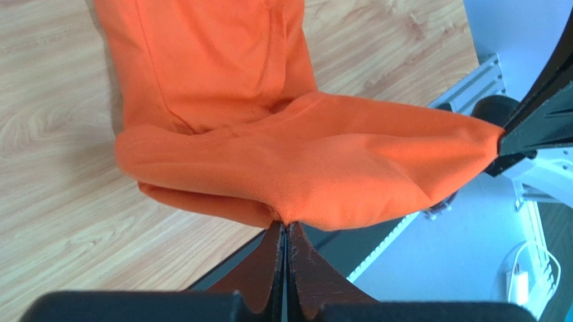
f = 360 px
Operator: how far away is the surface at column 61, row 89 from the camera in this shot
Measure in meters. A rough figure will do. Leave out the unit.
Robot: 0.28
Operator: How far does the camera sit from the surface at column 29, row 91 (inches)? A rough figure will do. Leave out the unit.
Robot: 10
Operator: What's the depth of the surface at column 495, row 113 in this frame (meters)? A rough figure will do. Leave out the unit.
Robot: 0.41
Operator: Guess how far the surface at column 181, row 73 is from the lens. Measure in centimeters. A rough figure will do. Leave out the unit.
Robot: 32
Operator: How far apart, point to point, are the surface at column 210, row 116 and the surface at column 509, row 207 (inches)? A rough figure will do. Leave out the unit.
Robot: 25
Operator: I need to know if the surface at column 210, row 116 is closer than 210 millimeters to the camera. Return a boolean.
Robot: false
